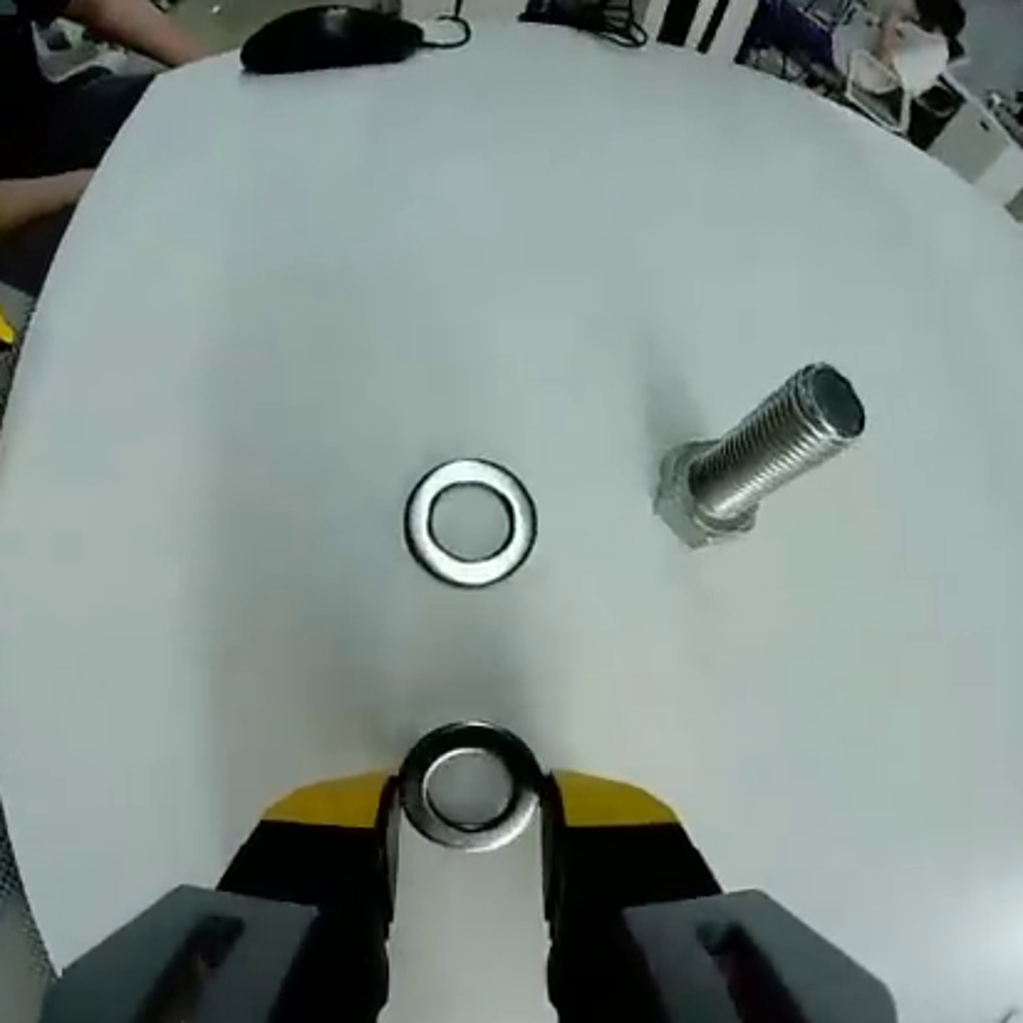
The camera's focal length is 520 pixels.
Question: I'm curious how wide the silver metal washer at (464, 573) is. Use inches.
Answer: 1.4 in

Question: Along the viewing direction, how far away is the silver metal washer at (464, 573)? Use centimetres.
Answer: 13.8 cm

